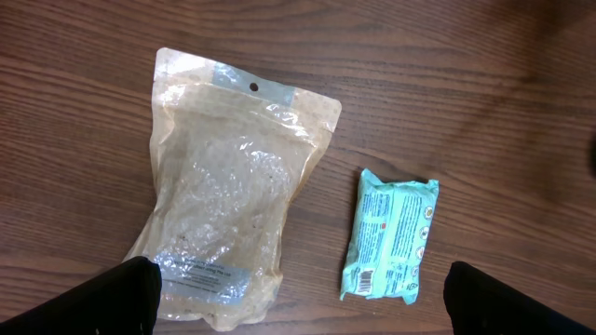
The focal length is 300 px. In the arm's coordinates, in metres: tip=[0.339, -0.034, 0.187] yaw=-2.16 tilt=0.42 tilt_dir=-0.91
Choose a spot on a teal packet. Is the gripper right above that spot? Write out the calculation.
Teal packet: pixel (396, 204)
Spot straight below the gripper: (270, 197)
Error right in the picture ~ 0.115 m
Error up in the picture ~ -0.008 m
Picture right, in the arm's axes = (cos(yaw), sin(yaw)) = (cos(-2.16), sin(-2.16)) = (-0.556, -0.831)
Picture up, in the arm's axes = (-sin(yaw), cos(yaw)) = (0.831, -0.556)
Move = error right * picture right + error up * picture up = 0.115 * (-0.556, -0.831) + (-0.008) * (0.831, -0.556) = (-0.071, -0.091) m
Goal = tip + move = (0.339, -0.034) + (-0.071, -0.091) = (0.268, -0.125) m
Distance to move = sqrt((-0.071)**2 + (-0.091)**2) = 0.115 m
Lined up (within 0.02 m)? 0.115 >= 0.02, so no
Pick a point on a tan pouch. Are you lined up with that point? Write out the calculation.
Tan pouch: pixel (245, 127)
Spot straight below the gripper: (270, 197)
Error right in the picture ~ -0.021 m
Error up in the picture ~ 0.059 m
Picture right, in the arm's axes = (cos(yaw), sin(yaw)) = (cos(-2.16), sin(-2.16)) = (-0.556, -0.831)
Picture up, in the arm's axes = (-sin(yaw), cos(yaw)) = (0.831, -0.556)
Move = error right * picture right + error up * picture up = -0.021 * (-0.556, -0.831) + 0.059 * (0.831, -0.556) = (0.061, -0.015) m
Goal = tip + move = (0.339, -0.034) + (0.061, -0.015) = (0.400, -0.049) m
Distance to move = sqrt(0.061**2 + (-0.015)**2) = 0.063 m
Lined up (within 0.02 m)? 0.063 >= 0.02, so no
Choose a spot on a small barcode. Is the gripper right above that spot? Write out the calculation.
Small barcode: pixel (365, 285)
Spot straight below the gripper: (270, 197)
Error right in the picture ~ 0.092 m
Error up in the picture ~ -0.088 m
Picture right, in the arm's axes = (cos(yaw), sin(yaw)) = (cos(-2.16), sin(-2.16)) = (-0.556, -0.831)
Picture up, in the arm's axes = (-sin(yaw), cos(yaw)) = (0.831, -0.556)
Move = error right * picture right + error up * picture up = 0.092 * (-0.556, -0.831) + (-0.088) * (0.831, -0.556) = (-0.124, -0.028) m
Goal = tip + move = (0.339, -0.034) + (-0.124, -0.028) = (0.215, -0.062) m
Distance to move = sqrt((-0.124)**2 + (-0.028)**2) = 0.127 m
Lined up (within 0.02 m)? 0.127 >= 0.02, so no
